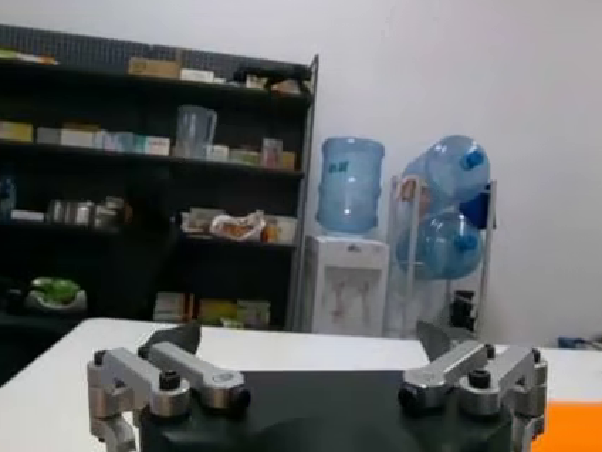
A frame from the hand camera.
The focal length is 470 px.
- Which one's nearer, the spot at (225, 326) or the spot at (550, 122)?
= spot at (225, 326)
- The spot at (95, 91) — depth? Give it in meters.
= 2.1
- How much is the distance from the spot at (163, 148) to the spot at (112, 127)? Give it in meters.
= 0.3
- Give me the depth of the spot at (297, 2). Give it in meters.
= 2.2
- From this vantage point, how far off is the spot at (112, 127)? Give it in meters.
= 2.1
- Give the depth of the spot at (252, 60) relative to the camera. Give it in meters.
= 2.1
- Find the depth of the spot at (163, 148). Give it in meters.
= 2.0
